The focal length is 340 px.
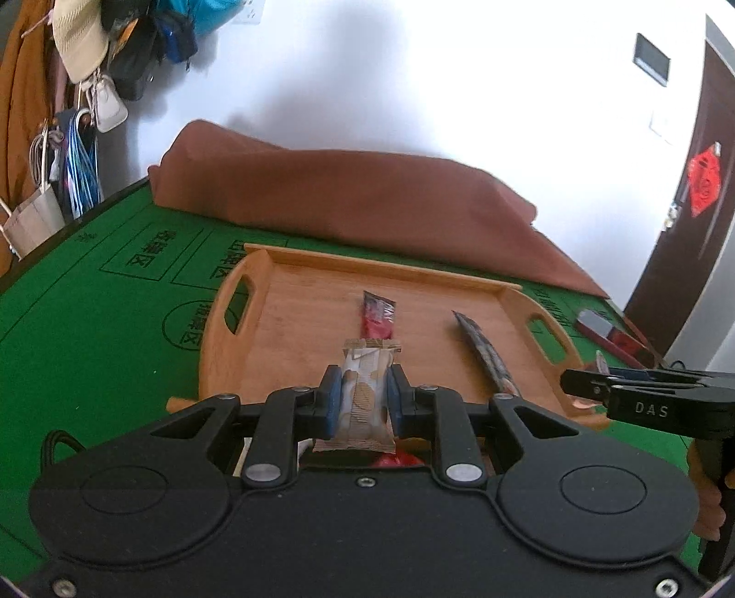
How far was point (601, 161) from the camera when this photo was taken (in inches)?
36.27

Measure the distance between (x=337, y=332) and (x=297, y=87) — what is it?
0.800 meters

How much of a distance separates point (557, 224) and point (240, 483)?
1243mm

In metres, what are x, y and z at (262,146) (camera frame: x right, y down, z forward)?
(-0.208, -0.291, 0.633)

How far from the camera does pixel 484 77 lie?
2.644 ft

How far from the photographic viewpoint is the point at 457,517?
0.155 feet

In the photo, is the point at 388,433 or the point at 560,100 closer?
the point at 388,433

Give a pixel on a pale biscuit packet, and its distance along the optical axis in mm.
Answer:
(366,396), 129 mm

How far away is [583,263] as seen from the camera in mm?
1130

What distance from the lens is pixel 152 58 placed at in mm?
533

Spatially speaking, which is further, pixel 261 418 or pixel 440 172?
pixel 440 172

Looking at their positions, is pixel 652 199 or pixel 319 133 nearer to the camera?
pixel 319 133

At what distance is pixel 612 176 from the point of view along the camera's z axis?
3.103 feet

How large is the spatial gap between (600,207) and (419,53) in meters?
0.823

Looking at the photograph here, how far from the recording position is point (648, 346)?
0.424 metres

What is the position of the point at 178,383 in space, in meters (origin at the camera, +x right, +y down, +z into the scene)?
(-0.149, 0.074, 0.238)

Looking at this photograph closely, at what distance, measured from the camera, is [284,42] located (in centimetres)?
74.7

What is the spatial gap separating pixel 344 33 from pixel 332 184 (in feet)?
1.899
